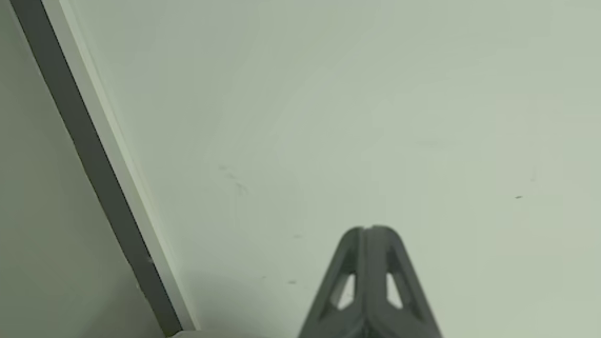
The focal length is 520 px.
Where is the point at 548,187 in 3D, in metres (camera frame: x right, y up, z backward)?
(0.321, -0.022, -0.624)

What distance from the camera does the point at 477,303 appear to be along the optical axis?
0.713 metres

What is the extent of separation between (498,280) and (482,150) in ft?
0.670

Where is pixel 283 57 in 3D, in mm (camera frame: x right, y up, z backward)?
(-16, 128, -609)

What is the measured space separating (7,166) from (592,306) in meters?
0.770

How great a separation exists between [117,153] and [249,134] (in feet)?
0.589

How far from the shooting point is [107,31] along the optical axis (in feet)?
2.047

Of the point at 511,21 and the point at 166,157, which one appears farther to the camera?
the point at 166,157

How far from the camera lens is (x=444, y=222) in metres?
0.671

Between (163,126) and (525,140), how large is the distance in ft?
1.480

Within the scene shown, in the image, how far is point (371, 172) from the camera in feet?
2.158

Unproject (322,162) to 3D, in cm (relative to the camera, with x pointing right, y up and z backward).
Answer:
(3.1, 0.8, -66.1)

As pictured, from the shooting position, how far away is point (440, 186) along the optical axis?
65.2 cm

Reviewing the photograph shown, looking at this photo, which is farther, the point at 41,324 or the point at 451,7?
the point at 41,324

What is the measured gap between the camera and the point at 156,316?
2.693ft

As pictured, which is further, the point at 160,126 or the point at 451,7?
the point at 160,126

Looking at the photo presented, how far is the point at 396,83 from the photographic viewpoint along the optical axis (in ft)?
1.978

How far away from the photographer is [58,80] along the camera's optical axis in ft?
2.182

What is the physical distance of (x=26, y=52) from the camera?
27.04 inches

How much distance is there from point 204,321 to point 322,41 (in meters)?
0.478

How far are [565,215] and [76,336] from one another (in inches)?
27.22
